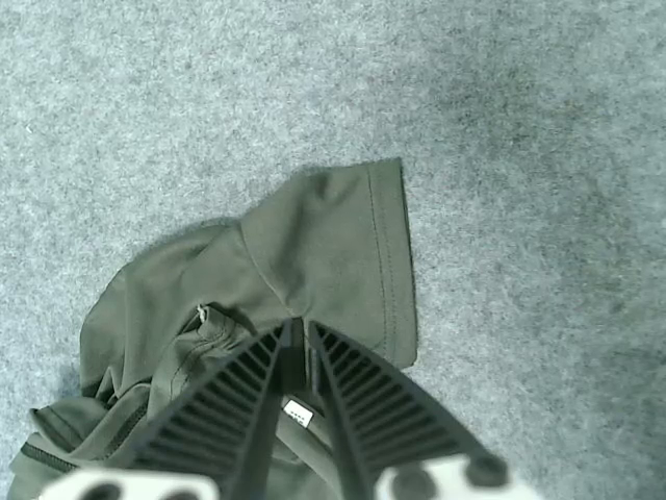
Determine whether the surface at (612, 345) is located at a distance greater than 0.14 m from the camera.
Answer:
yes
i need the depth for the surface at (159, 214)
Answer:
0.292 m
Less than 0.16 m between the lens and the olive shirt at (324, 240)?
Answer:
no
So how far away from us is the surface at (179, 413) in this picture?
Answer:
0.091 m
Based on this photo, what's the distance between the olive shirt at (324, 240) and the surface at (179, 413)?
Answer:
0.179 m
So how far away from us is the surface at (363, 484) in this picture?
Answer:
0.077 m
